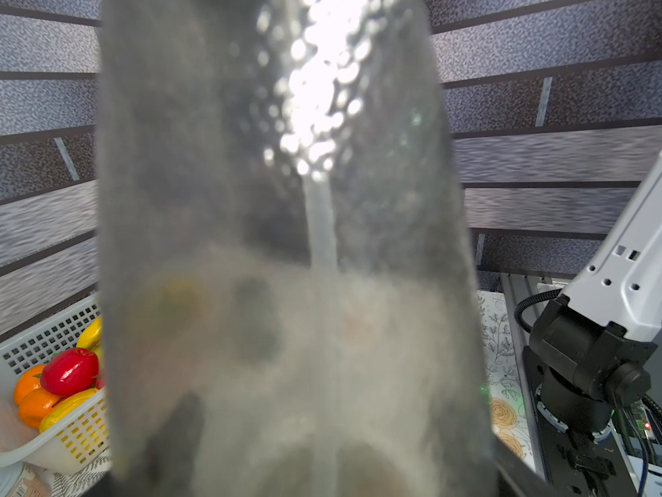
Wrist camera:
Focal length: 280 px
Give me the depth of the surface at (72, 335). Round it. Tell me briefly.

Depth: 47 cm.

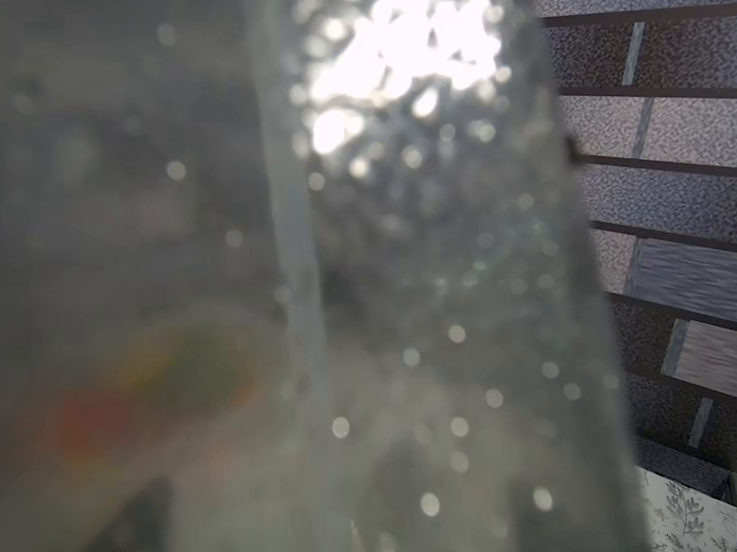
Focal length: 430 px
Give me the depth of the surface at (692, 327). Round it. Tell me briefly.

Depth: 60 cm.

